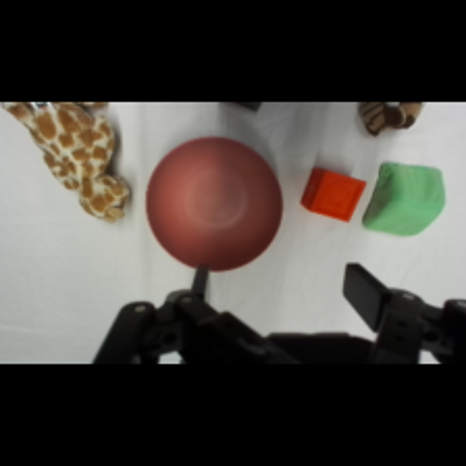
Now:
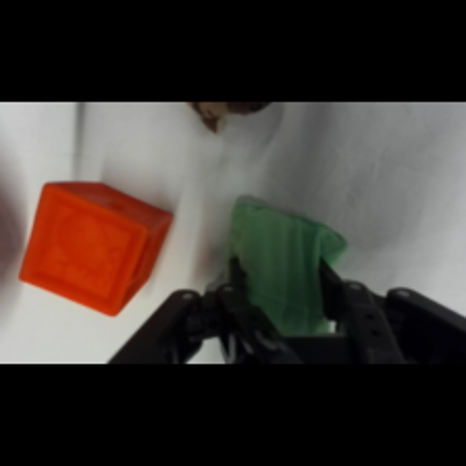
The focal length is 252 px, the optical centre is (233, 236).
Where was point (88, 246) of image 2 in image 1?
[338, 194]
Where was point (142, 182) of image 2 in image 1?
[334, 165]
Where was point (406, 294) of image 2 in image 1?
on the gripper
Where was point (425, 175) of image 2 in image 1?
out of view
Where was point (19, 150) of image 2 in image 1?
[277, 159]
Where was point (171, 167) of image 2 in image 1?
[348, 157]
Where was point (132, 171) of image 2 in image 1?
[329, 161]
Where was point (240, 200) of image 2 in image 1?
[380, 168]
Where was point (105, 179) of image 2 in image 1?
[316, 167]
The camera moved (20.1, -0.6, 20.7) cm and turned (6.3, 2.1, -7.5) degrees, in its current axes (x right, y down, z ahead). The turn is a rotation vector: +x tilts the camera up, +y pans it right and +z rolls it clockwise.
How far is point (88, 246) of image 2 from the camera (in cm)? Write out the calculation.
Match in image 1: (338, 194)
Lens distortion: small
Corrected for the turn = (338, 194) rotated by (-6.3, -2.1, 7.5) degrees = (329, 235)
Disparity in x = 329 − 88 = 241 px
Pixels from centre = 329 − 233 = 96 px
Depth = (focal length × move right − pixels from centre × move ahead) ÷ disparity = (252 × 20.1 − 96 × 20.7) ÷ 241 = (5065.2 − 1987.2) ÷ 241 = 3078 ÷ 241 = 12.8 cm
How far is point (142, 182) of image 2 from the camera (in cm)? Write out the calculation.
Match in image 1: (334, 165)
Lens distortion: small
Corrected for the turn = (334, 165) rotated by (-6.3, -2.1, 7.5) degrees = (328, 207)
Disparity in x = 328 − 142 = 186 px
Pixels from centre = 328 − 233 = 95 px
Depth = (focal length × move right − pixels from centre × move ahead) ÷ disparity = (252 × 20.1 − 95 × 20.7) ÷ 186 = (5065.2 − 1966.5) ÷ 186 = 3098.7 ÷ 186 = 16.7 cm
